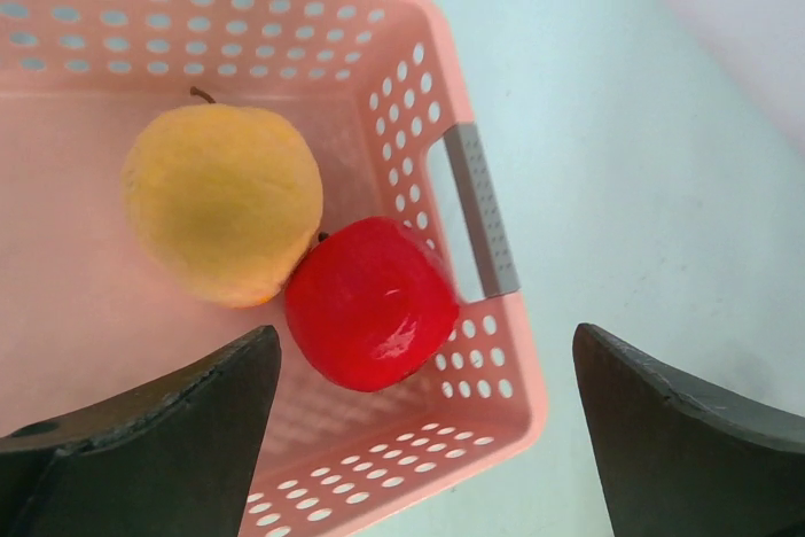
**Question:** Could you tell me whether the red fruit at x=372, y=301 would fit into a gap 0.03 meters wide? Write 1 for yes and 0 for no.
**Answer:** 0

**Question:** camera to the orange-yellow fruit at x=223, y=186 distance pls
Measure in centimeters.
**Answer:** 18.3 centimeters

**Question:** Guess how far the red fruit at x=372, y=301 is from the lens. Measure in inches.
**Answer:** 7.9 inches

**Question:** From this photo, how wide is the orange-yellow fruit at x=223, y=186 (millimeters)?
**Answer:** 75 millimeters

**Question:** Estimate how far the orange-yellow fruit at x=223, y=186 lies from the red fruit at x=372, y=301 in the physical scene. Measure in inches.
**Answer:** 2.8 inches

